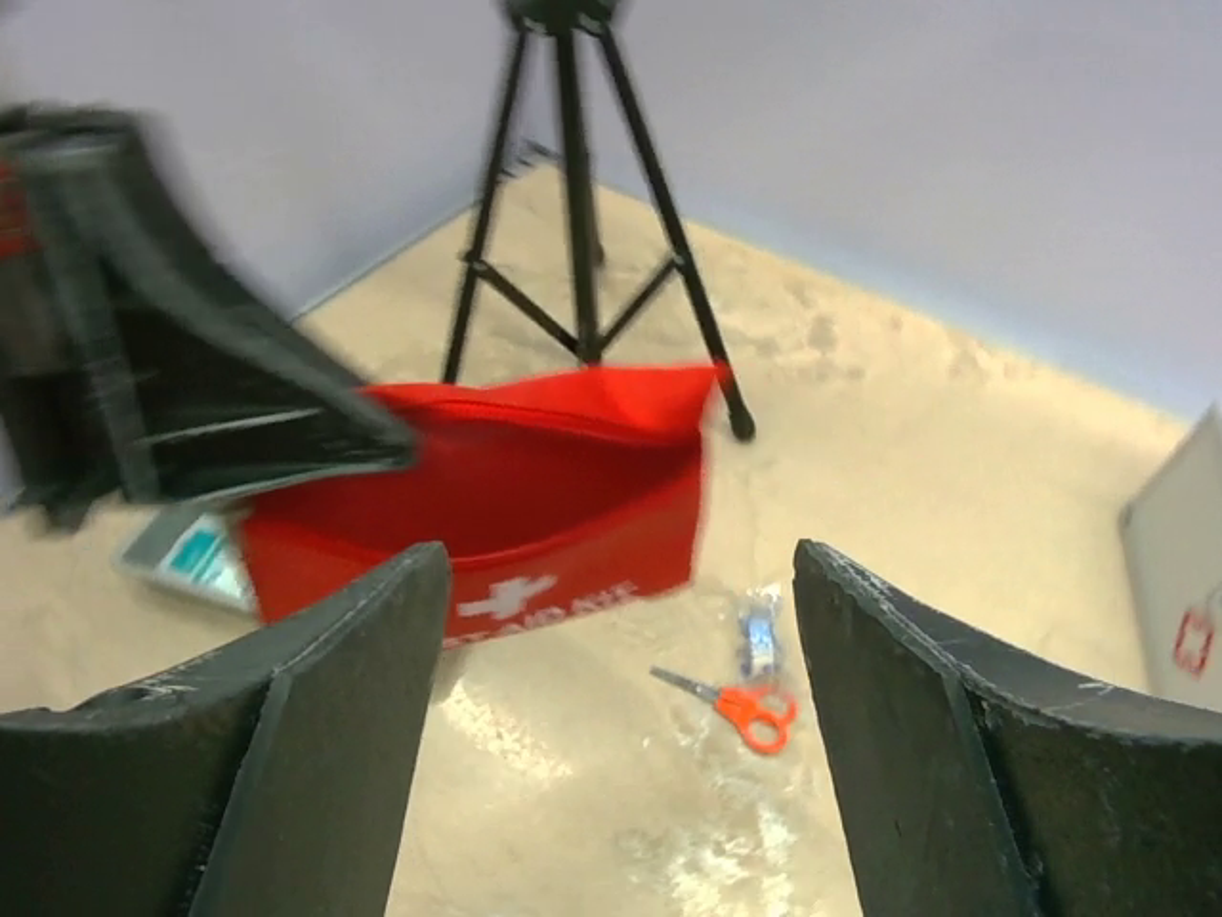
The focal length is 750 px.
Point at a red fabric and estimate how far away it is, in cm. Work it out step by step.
Position in the image: (554, 486)
Edges: (238, 530), (701, 491)
Span in pixels = √((701 − 238)² + (530 − 491)²) = 465 px
Physical span ≈ 16.0 cm
Depth = focal length × physical span ÷ span in pixels = 750 × 16.0 ÷ 465 = 25.8 cm
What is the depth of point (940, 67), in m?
0.58
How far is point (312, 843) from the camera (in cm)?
8.4
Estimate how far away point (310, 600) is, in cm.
26.9
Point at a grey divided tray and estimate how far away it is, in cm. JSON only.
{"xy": [184, 553], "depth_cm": 52.3}
